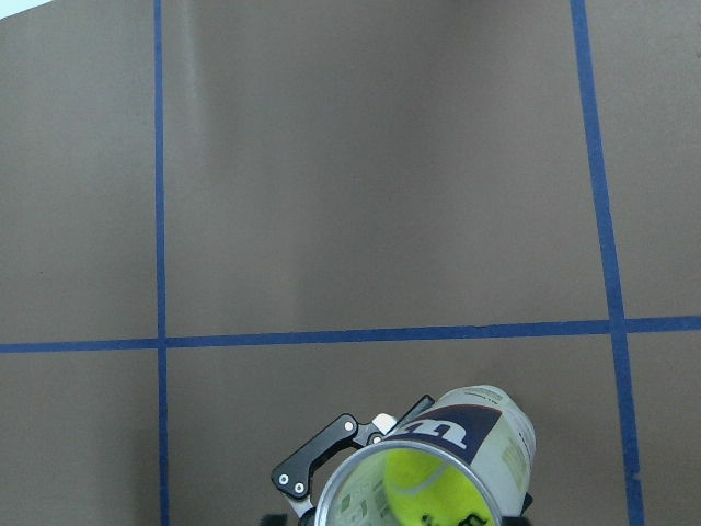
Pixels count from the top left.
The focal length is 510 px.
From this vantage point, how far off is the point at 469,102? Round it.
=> 41 centimeters
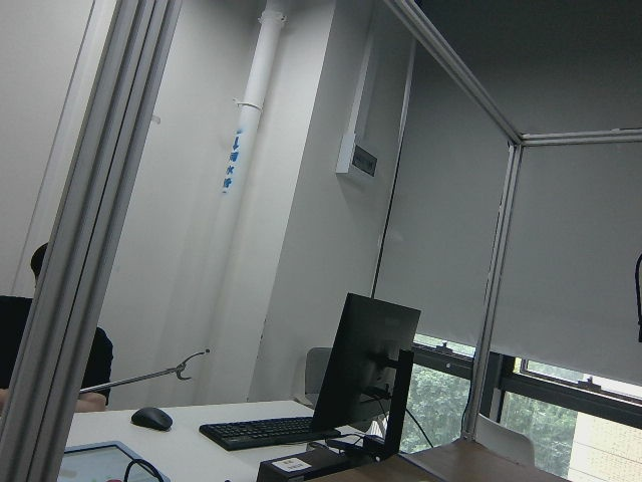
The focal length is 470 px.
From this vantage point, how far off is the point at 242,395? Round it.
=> 251 centimeters
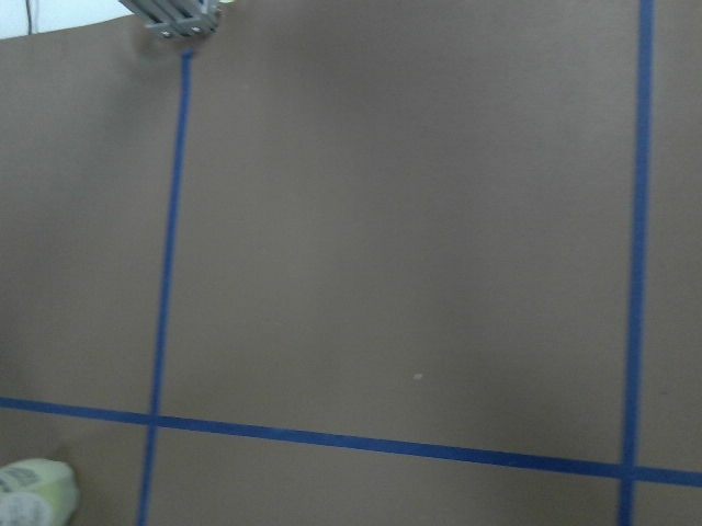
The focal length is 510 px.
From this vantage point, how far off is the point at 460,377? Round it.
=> 40 centimeters
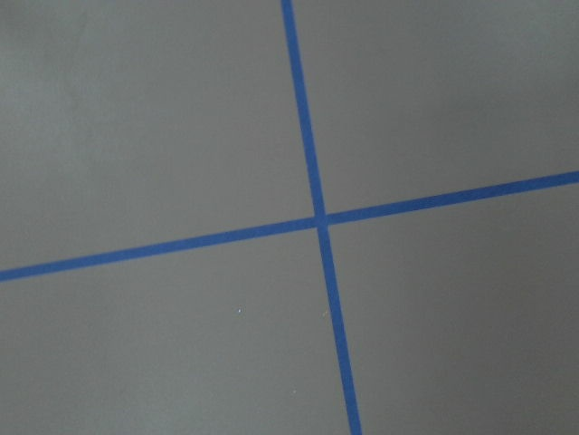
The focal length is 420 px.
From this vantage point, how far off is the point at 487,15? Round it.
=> 37 centimeters
